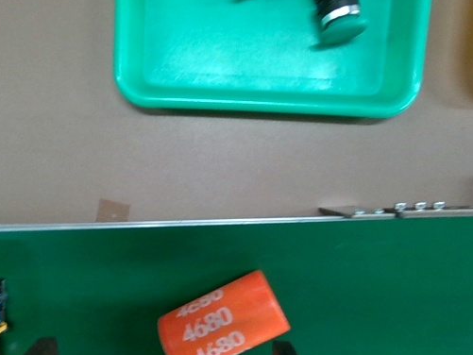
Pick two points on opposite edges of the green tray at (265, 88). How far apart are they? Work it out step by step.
True size ≈ 25.4 cm
Edges: (113, 53), (425, 53)
Size in the image = 425 - 113 = 312 px
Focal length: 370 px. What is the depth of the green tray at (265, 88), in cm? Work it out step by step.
Distance = focal length * true size / size in the image = 370 * 25.4 / 312 = 30.1 cm
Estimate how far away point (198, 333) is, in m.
0.251
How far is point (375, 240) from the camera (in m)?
0.265
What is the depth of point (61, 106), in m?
0.330
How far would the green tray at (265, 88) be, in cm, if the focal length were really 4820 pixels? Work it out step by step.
Distance = focal length * true size / size in the image = 4820 * 25.4 / 312 = 392.4 cm
